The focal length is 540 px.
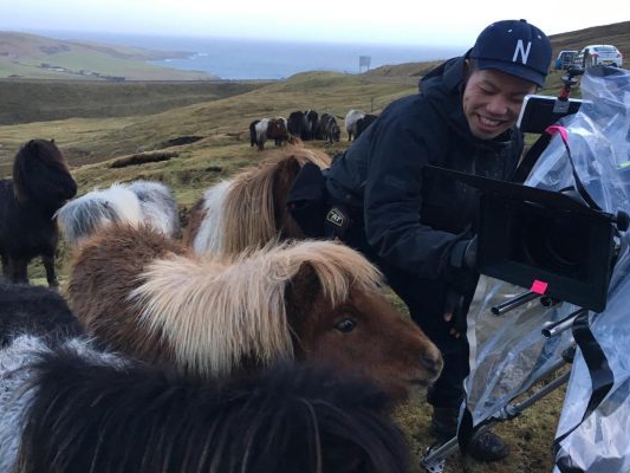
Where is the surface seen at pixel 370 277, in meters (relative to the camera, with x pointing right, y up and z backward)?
(0.26, -0.19, -2.54)

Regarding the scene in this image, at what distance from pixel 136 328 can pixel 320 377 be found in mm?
1446

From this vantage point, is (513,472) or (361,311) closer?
(361,311)

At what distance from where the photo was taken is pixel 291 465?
1.36m

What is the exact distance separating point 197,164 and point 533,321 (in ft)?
48.6

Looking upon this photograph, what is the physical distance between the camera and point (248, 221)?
416cm

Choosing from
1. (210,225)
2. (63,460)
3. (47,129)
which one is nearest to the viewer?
(63,460)

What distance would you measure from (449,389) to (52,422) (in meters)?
2.67

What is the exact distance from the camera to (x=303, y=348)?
2391 millimetres

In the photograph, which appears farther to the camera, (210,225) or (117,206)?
(117,206)

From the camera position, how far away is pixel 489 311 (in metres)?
2.16

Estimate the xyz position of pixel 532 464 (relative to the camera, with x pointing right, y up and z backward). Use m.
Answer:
(1.41, -1.47, -3.50)

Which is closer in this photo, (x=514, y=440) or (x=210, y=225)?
(x=514, y=440)

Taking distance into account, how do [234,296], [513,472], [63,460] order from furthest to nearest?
[513,472]
[234,296]
[63,460]

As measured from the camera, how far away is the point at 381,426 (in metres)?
1.46

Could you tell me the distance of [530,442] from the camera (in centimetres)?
369

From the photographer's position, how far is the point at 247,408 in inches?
57.2

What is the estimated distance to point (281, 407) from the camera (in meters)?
1.42

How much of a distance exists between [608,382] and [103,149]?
3603cm

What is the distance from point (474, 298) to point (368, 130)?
1.36 metres

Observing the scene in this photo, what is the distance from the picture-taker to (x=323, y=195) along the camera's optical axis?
3.39 m

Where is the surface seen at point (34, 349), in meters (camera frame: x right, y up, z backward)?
(-1.06, -0.43, -2.04)

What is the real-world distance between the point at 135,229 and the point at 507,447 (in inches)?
118
